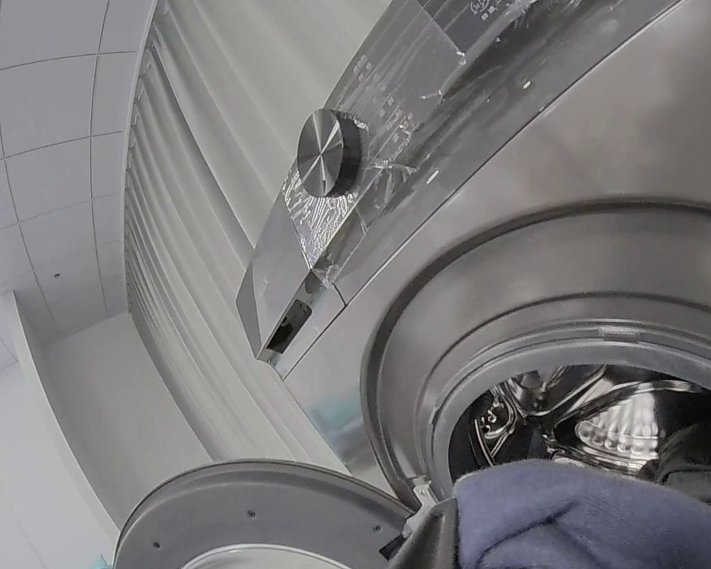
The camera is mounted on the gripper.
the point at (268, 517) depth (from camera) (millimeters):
313
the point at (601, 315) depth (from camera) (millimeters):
153
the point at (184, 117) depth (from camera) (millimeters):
1572
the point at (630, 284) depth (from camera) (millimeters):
137
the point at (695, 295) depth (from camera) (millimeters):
112
